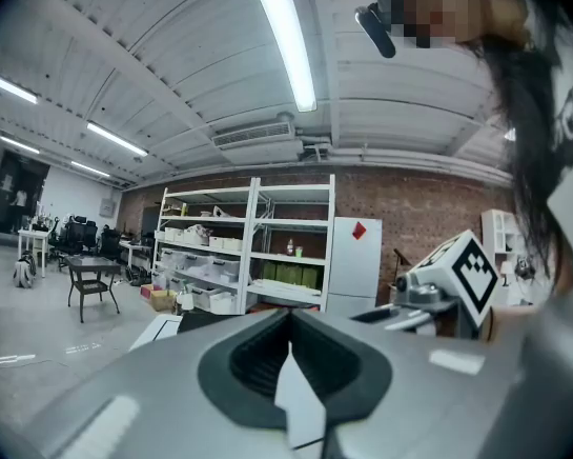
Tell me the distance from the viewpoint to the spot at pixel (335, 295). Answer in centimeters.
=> 160.1 cm
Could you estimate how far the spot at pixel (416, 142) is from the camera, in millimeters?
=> 1889 mm
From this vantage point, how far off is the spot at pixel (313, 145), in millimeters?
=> 2089 mm
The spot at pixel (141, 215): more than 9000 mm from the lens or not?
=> no
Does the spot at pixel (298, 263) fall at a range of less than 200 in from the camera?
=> yes
